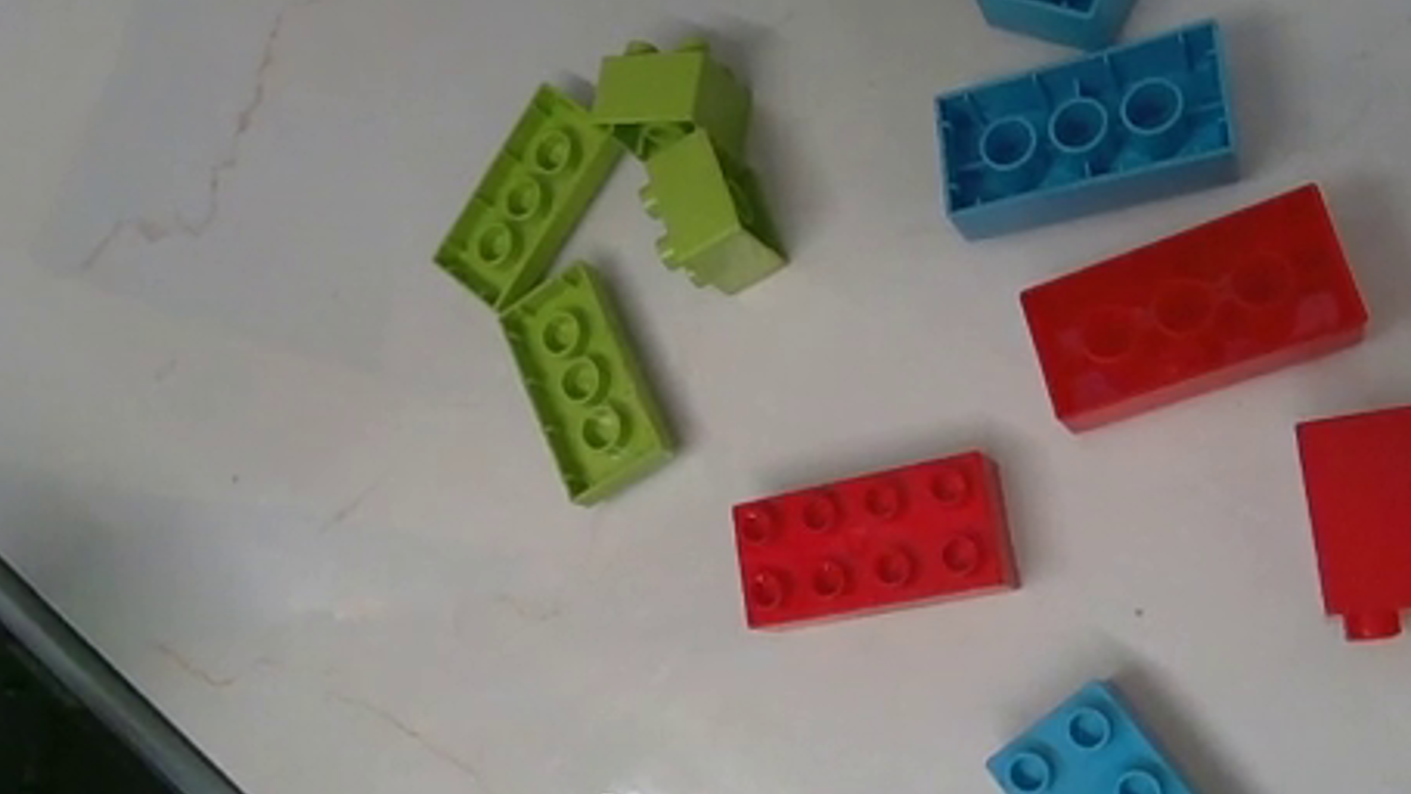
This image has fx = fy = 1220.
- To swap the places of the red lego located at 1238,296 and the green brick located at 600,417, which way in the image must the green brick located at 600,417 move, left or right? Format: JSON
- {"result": "right"}
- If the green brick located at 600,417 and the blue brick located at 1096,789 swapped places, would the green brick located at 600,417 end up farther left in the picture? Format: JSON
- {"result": "no"}
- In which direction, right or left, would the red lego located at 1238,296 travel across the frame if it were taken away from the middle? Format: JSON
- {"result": "right"}
